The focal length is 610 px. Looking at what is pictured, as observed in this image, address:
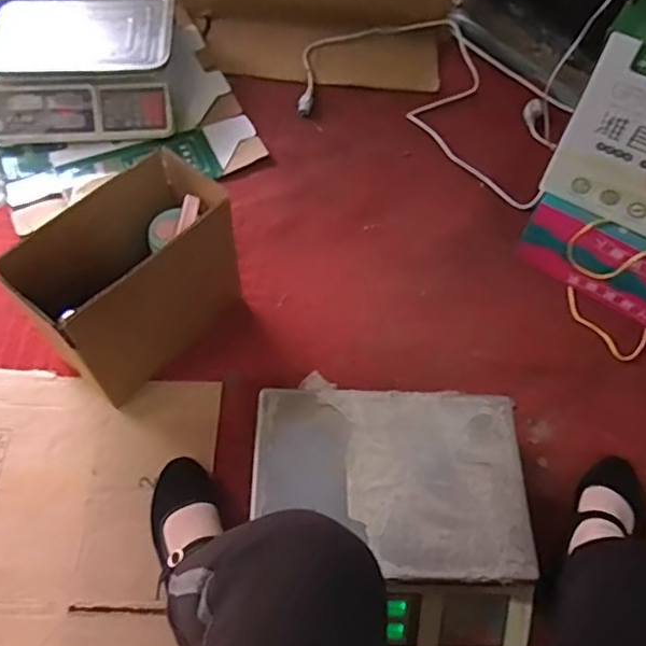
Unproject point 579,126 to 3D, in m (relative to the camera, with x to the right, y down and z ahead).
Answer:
(0.360, -0.275, 0.855)

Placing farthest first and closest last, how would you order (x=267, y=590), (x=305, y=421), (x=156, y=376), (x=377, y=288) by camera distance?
(x=377, y=288) > (x=156, y=376) > (x=305, y=421) > (x=267, y=590)

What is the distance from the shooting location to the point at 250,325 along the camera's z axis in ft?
3.057

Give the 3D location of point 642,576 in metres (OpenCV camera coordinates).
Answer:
(0.242, 0.192, 0.460)

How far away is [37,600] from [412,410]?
1.721ft

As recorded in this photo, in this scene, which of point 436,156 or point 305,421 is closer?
point 305,421

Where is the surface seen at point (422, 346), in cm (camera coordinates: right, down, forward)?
(15.7, 3.7, 95.9)

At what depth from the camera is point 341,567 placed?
41.0 cm

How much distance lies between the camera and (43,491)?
0.818 metres

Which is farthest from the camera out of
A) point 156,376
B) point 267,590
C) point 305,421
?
point 156,376

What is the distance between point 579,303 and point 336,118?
594 mm

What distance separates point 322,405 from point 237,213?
0.443 metres

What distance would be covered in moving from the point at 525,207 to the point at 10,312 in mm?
906

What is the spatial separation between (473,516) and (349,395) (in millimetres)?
214

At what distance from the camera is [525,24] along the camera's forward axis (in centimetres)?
138.1

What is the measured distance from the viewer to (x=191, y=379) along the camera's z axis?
901 mm

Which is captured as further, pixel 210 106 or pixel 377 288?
pixel 210 106

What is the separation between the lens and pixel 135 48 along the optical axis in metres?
1.163

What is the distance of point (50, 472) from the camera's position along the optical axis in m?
0.831

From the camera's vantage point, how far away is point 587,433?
0.899m

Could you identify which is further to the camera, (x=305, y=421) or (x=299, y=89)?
(x=299, y=89)

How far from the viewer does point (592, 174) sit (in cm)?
90.2

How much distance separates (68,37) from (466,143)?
801 mm
